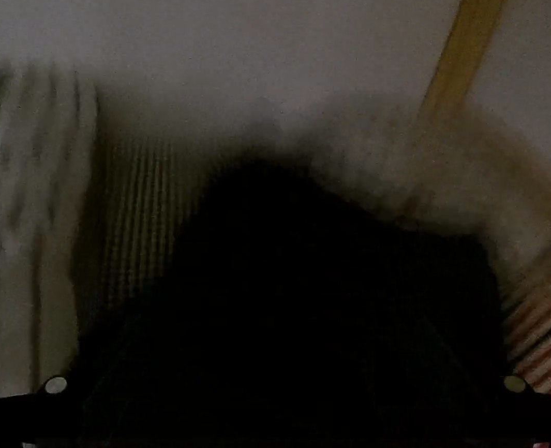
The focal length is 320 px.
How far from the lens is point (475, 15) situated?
62.5 centimetres

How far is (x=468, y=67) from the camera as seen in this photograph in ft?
2.34

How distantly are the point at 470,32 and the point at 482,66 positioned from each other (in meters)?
0.11

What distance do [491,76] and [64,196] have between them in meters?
0.99

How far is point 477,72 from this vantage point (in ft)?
2.28

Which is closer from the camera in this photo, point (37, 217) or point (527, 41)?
point (37, 217)

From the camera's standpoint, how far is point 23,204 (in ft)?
0.89

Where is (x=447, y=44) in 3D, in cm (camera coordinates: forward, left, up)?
(74.4, -51.4, 55.0)

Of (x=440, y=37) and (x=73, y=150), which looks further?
(x=440, y=37)

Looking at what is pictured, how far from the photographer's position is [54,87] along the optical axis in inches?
15.88

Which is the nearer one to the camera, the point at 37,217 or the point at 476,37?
the point at 37,217

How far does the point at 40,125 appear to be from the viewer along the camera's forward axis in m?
0.35

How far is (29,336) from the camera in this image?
0.637 feet

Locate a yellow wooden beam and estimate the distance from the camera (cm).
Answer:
[473,17], 63.5 cm

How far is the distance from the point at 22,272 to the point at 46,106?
296 mm

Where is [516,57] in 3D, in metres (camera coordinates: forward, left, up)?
(0.569, -0.630, 0.452)

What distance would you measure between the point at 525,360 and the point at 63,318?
569 mm

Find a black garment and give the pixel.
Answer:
(323, 281)

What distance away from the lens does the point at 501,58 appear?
612 mm
